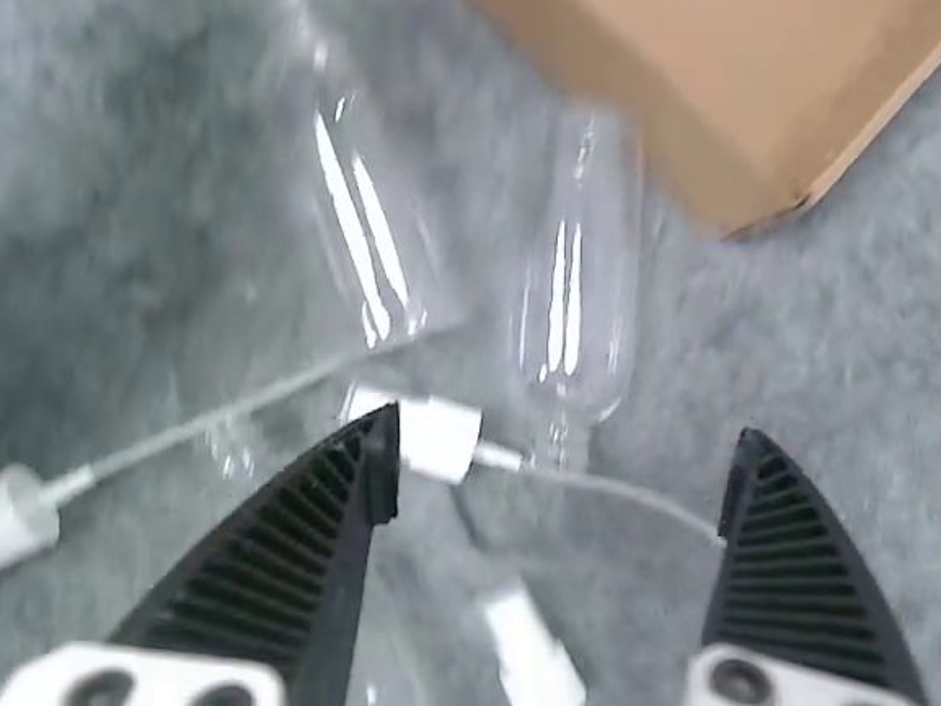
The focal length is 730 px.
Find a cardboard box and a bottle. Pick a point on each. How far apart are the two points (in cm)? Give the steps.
Cardboard box: pixel (762, 46), depth ~ 27.4 cm
Bottle: pixel (573, 305), depth ~ 25.0 cm
Difference in the image plane ~ 12.1 cm
Depth difference = 27.4 - 25.0 = 2.4 cm
Total distance = sqrt(difference in the image plane**2 + depth difference**2) = sqrt(12.1**2 + 2.4**2) = 12.3 cm
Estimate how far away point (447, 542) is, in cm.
23.4
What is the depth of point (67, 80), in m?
0.23
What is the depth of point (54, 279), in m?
0.22
